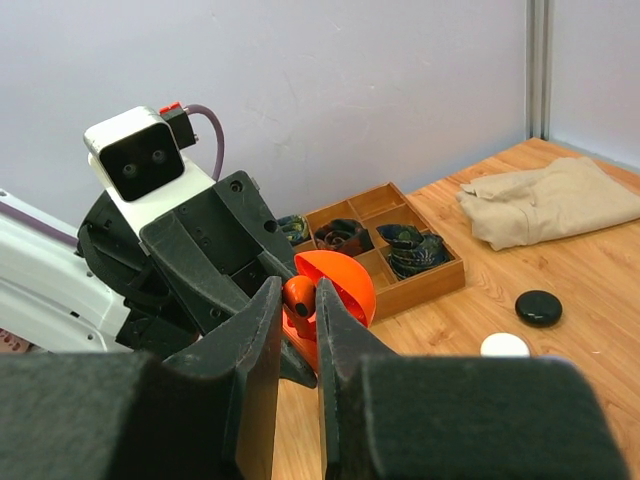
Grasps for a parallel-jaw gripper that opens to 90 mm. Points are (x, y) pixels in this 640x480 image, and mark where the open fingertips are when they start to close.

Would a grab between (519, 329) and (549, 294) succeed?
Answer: Yes

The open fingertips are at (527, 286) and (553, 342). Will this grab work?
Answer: Yes

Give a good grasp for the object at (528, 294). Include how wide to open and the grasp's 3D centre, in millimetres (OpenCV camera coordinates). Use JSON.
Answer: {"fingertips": [[505, 309], [572, 316]], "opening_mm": 70, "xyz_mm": [263, 90, 460]}

